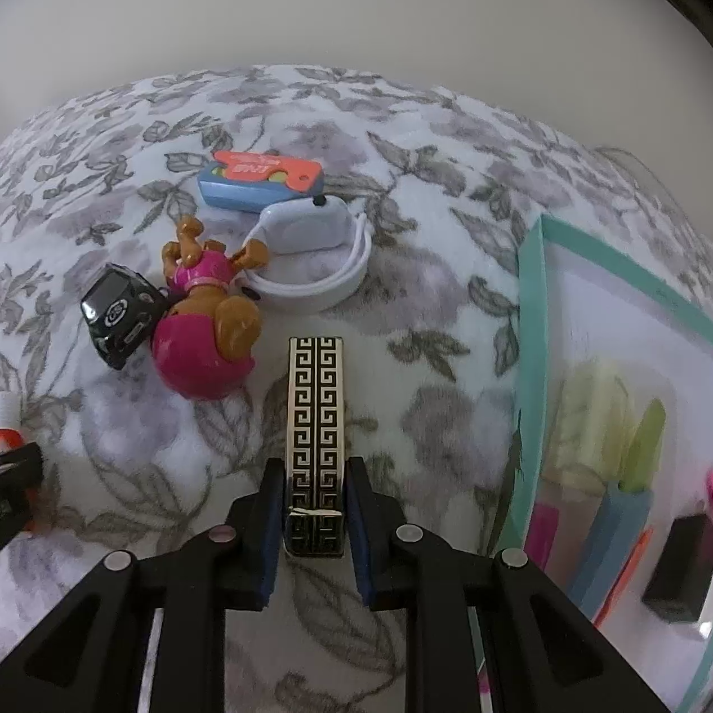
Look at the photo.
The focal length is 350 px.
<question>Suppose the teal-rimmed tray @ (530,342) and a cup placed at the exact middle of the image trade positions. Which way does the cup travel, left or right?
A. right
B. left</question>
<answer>A. right</answer>
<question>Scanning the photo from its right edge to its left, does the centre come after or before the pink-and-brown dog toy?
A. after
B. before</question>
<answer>B. before</answer>
